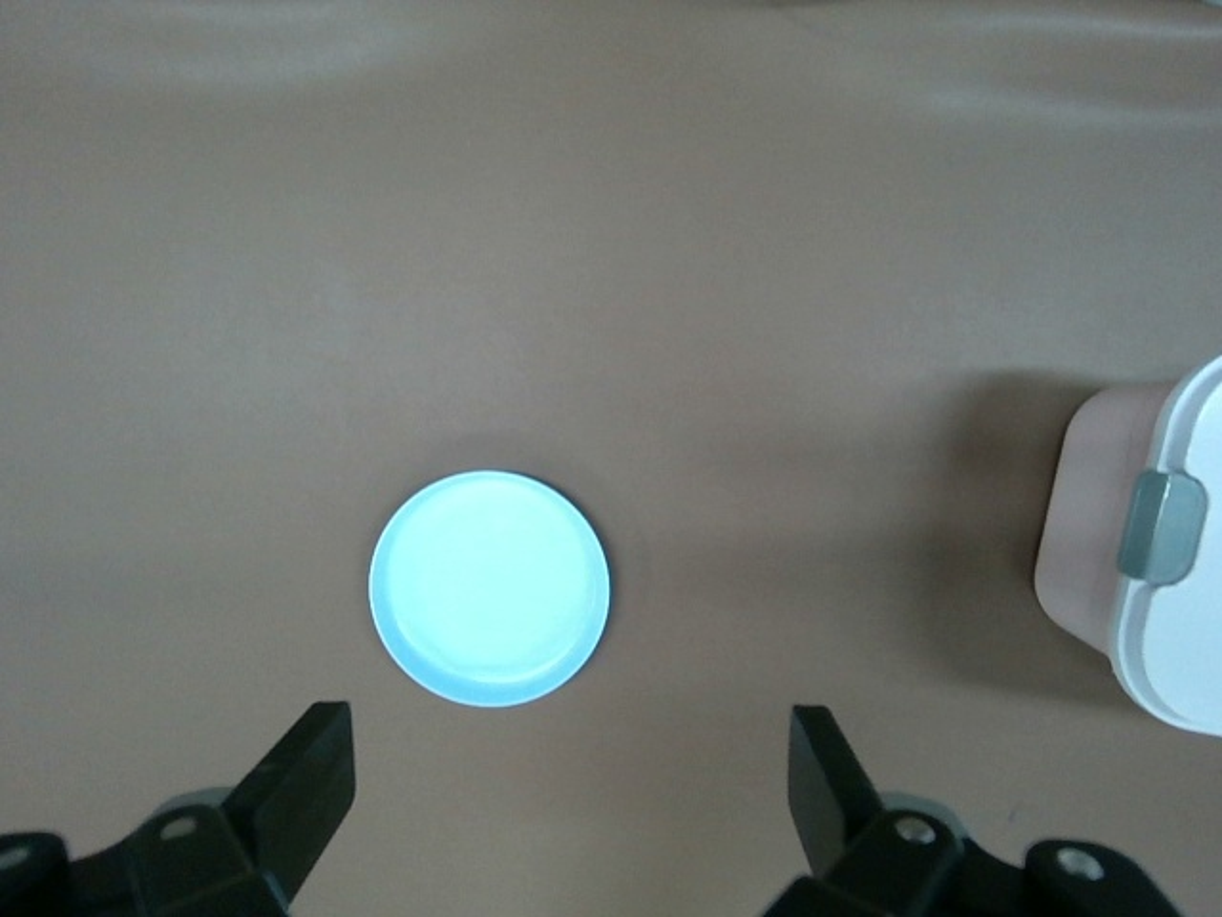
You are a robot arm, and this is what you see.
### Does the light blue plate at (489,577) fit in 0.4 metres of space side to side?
yes

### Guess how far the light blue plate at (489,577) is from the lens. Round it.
~0.59 metres

